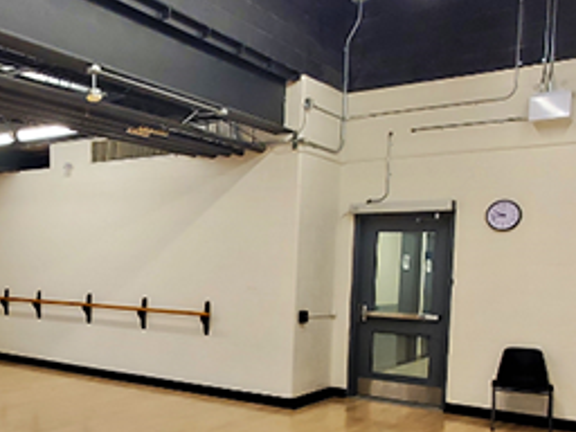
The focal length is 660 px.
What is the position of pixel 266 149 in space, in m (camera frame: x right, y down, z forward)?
(-0.30, -0.67, 7.15)

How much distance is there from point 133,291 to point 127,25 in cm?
414

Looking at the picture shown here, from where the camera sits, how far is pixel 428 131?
7498mm

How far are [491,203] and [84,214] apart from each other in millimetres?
4610

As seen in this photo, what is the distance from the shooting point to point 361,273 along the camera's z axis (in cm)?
781

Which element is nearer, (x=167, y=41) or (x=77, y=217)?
(x=167, y=41)

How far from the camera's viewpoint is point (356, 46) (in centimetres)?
778

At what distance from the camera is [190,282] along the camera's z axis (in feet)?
24.6

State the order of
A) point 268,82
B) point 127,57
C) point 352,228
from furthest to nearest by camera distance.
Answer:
point 352,228
point 268,82
point 127,57

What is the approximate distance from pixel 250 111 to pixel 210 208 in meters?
1.62

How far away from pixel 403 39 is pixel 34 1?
475cm

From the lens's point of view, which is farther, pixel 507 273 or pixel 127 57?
pixel 507 273

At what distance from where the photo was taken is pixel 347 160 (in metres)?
7.89

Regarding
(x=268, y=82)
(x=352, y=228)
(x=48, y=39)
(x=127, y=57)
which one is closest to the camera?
(x=48, y=39)

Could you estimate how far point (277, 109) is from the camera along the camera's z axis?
6807mm

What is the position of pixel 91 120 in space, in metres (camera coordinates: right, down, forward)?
(-1.72, -0.85, 5.60)

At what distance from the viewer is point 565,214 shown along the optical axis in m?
6.95

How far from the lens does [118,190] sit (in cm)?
808

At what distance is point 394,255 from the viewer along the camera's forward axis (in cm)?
772

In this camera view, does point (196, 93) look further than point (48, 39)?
Yes

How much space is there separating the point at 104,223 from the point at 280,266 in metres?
2.52

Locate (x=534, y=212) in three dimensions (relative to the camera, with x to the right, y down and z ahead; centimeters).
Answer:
(212, 2, 708)

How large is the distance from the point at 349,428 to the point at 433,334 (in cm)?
164
